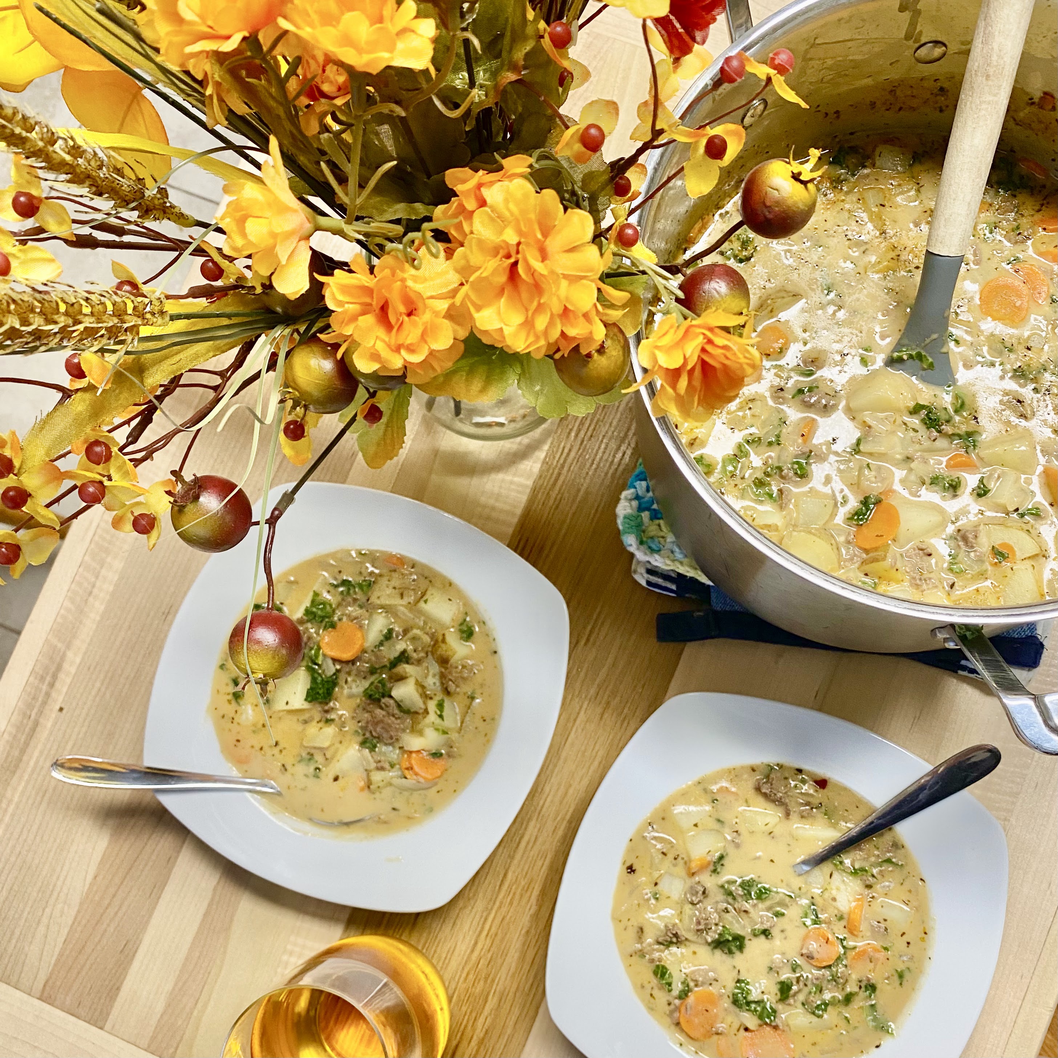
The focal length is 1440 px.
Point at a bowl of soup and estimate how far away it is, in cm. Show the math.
Position in the image: (365, 700)
Edges: (248, 869), (482, 532)
Apparent span = √((482 − 248)² + (869 − 532)²) = 410 px
True span ≈ 21.2 cm
Distance = focal length × true span ÷ apparent span = 1440 × 21.2 ÷ 410 = 74.5 cm
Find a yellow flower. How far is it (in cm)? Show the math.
Position in the image: (532, 273)
Edges: (498, 184), (562, 353)
Apparent span = √((562 − 498)² + (353 − 184)²) = 181 px
True span ≈ 5.9 cm
Distance = focal length × true span ÷ apparent span = 1440 × 5.9 ÷ 181 = 46.9 cm
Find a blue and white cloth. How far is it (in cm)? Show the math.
Position in the image: (728, 613)
Edges: (626, 549), (1036, 667)
Apparent span = √((1036 − 626)² + (667 − 549)²) = 427 px
True span ≈ 21.3 cm
Distance = focal length × true span ÷ apparent span = 1440 × 21.3 ÷ 427 = 71.8 cm
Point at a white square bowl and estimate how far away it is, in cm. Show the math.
Position in the image: (444, 832)
Edges: (244, 867), (492, 540)
Apparent span = √((492 − 244)² + (867 − 540)²) = 410 px
True span ≈ 20.9 cm
Distance = focal length × true span ÷ apparent span = 1440 × 20.9 ÷ 410 = 73.4 cm
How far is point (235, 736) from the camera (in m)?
0.75
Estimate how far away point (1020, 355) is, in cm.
69.4
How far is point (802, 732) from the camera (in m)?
0.72
